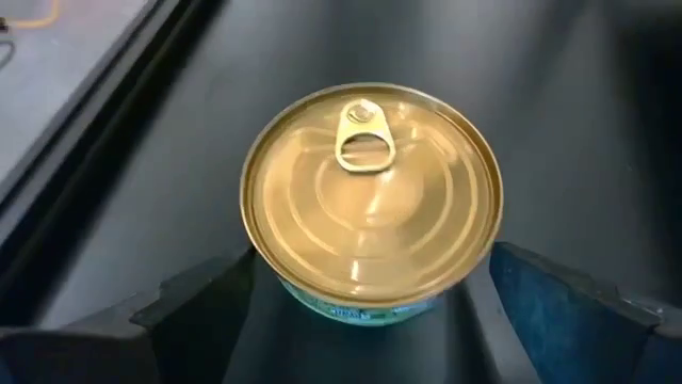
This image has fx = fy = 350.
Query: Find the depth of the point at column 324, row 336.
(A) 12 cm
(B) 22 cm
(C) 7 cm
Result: A
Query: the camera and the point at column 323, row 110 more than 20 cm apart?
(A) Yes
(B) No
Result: B
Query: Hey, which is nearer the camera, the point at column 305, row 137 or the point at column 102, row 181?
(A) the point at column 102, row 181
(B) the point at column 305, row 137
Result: B
